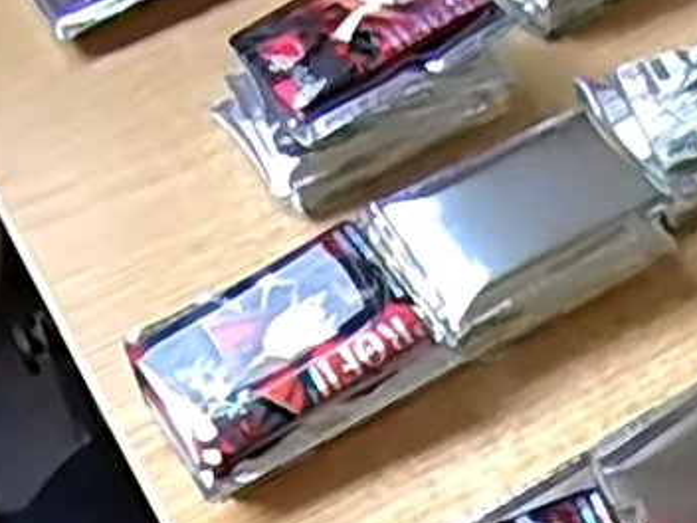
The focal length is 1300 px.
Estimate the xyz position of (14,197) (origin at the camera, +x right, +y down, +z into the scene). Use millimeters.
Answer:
(-115, -22, 463)

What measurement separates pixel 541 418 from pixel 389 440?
0.164 feet

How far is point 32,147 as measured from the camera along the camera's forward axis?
476mm

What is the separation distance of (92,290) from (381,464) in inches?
4.59

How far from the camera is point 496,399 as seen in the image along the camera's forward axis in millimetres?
418

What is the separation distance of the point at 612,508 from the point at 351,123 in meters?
0.160

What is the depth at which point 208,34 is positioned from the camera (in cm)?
50.2

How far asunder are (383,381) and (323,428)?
23 mm

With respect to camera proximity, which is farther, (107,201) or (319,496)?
(107,201)

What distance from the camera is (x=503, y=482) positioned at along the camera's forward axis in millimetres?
404

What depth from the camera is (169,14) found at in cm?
50.1

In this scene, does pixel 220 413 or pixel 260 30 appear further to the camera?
pixel 260 30

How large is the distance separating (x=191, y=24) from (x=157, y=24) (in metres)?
0.012

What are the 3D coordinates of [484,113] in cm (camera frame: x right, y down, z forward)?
(4.9, -5.3, 46.9)

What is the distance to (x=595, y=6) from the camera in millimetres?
505

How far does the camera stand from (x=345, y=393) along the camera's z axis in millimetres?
397

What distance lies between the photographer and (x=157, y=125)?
0.480m

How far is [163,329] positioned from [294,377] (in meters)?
0.050

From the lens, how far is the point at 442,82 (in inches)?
17.98

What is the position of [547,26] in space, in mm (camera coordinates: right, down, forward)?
(77, -90, 500)

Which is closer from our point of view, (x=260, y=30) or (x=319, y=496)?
(x=319, y=496)
